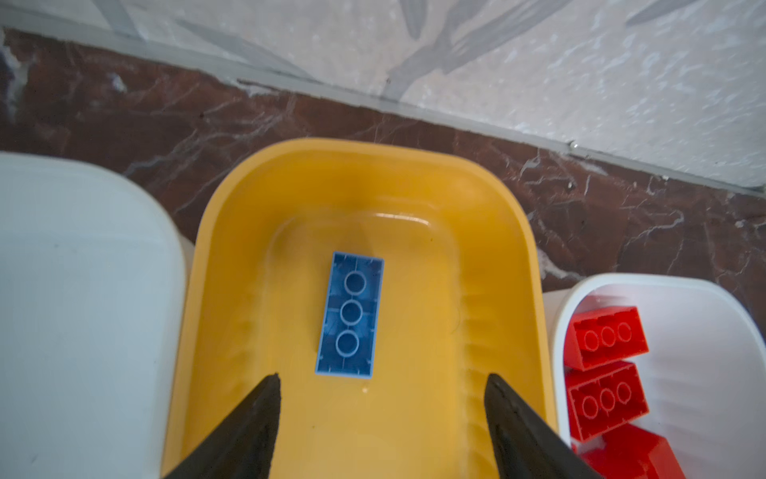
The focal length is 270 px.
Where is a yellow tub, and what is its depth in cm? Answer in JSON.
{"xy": [365, 146], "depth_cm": 13.4}
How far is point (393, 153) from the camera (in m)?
0.137
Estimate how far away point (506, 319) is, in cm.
15.4
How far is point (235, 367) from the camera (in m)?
0.141
